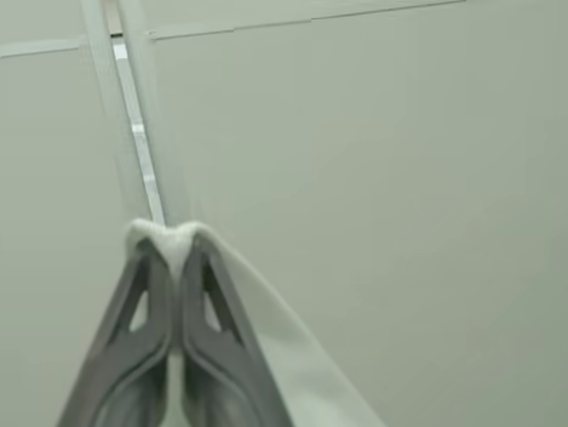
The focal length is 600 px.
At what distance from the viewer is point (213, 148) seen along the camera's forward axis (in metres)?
0.606

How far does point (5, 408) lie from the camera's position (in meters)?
0.488

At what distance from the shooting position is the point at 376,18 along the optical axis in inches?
27.75

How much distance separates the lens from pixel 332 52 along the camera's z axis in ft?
2.223

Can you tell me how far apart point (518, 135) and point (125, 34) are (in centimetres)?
45.5

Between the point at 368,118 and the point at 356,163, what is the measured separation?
55 millimetres

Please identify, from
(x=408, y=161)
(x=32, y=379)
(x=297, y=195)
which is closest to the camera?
(x=32, y=379)

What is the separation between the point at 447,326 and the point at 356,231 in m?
0.135

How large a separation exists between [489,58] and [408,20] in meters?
0.107

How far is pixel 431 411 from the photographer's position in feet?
2.057

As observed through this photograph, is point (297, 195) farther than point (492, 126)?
No

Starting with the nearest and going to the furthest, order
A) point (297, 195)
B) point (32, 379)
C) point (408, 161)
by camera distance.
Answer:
point (32, 379), point (297, 195), point (408, 161)

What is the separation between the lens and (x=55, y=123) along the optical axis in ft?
1.829

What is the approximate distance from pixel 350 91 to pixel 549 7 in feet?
0.964

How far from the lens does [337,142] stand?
0.657 metres

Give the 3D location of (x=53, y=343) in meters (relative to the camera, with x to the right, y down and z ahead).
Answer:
(-0.209, 0.120, 0.513)

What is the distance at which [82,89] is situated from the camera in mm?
574

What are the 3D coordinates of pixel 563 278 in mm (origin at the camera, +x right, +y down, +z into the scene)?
(298, 71, 716)

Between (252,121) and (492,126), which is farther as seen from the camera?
(492,126)

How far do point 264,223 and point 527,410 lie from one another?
13.12 inches

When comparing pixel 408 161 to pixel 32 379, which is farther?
pixel 408 161

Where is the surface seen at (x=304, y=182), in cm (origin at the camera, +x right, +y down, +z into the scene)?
(1.9, -3.2, 63.3)

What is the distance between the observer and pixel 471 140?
0.714m
